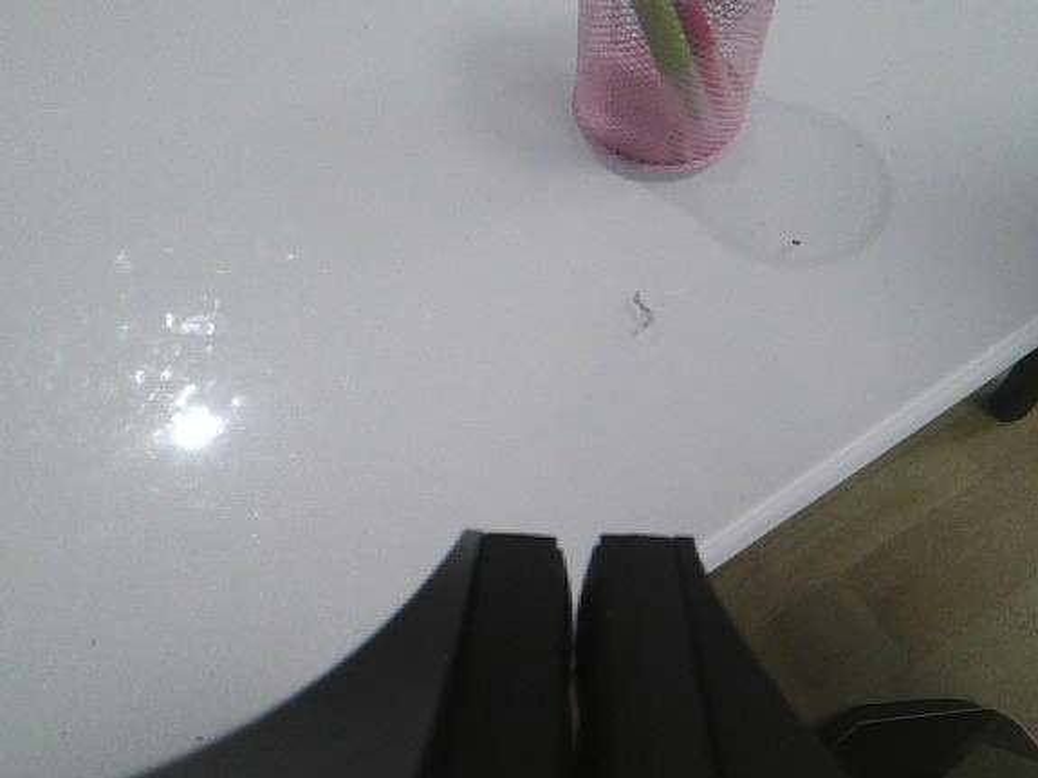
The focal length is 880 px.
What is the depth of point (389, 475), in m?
0.334
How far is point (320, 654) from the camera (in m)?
0.305
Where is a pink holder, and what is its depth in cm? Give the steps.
Pixel: (668, 67)
Endpoints: (576, 86), (751, 86)
Apparent size = 751 - 576 = 175 px
Physical size ≈ 7.5 cm
Depth = focal length * physical size / apparent size = 880 * 7.5 / 175 = 37.7 cm
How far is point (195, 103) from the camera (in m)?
0.414
